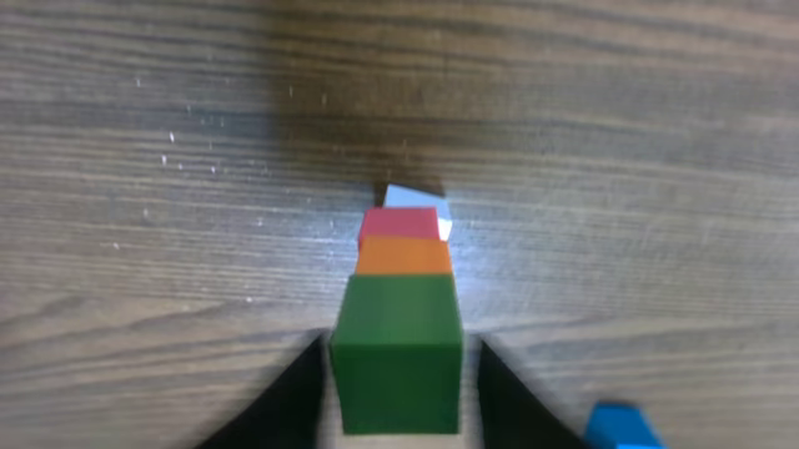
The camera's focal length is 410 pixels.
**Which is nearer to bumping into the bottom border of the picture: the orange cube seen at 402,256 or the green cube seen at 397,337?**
the green cube

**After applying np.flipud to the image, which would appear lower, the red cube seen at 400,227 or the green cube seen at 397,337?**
the red cube

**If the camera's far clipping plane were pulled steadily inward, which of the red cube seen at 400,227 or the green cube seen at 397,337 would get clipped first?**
the red cube

